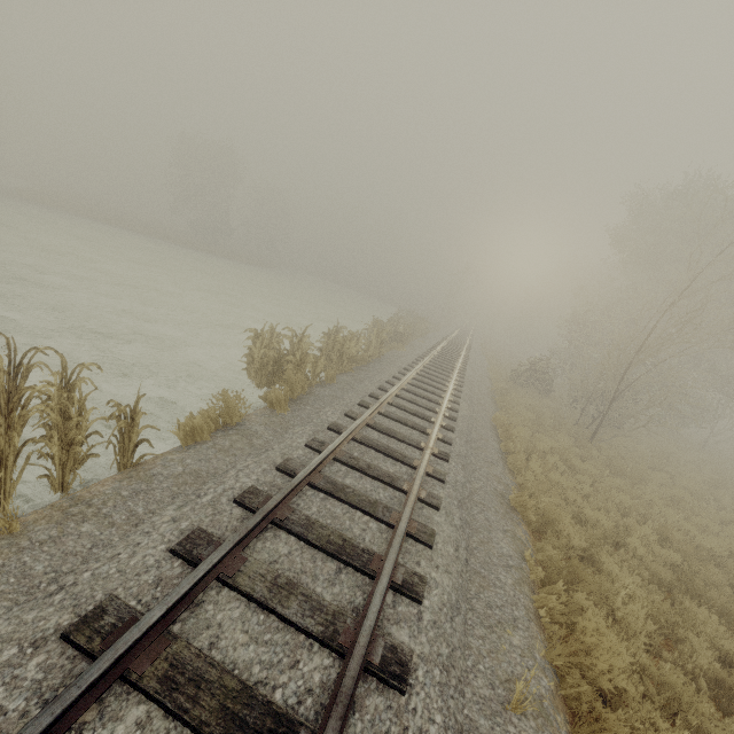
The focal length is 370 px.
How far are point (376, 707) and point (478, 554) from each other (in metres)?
2.98

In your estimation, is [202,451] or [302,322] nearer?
[202,451]

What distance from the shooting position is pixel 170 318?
14.1m

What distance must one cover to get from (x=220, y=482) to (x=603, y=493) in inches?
410

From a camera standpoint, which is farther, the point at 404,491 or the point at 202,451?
the point at 404,491

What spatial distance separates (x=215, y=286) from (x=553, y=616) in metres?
24.6

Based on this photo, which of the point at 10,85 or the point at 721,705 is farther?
the point at 10,85

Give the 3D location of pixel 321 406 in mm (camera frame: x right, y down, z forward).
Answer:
(-1083, 946, 8773)

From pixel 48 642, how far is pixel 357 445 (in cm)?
498

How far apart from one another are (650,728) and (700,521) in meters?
8.69

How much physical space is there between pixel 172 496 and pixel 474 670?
3.85 m

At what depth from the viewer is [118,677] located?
2.51 metres

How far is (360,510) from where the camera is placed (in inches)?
205

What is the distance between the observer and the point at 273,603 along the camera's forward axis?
3400 millimetres

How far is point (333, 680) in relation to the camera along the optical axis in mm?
2996

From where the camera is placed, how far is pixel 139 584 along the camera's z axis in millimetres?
3211

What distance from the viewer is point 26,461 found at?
436 centimetres

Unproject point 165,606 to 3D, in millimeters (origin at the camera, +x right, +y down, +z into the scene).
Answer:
(-1583, 1881, 2887)

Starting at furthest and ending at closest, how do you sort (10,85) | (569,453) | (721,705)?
(10,85), (569,453), (721,705)

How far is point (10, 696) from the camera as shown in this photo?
230 centimetres

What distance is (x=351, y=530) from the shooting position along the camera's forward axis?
4785 mm

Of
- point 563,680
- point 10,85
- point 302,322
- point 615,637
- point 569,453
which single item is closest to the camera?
point 563,680

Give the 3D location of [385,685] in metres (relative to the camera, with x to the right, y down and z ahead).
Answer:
(0.16, 2.70, 3.11)
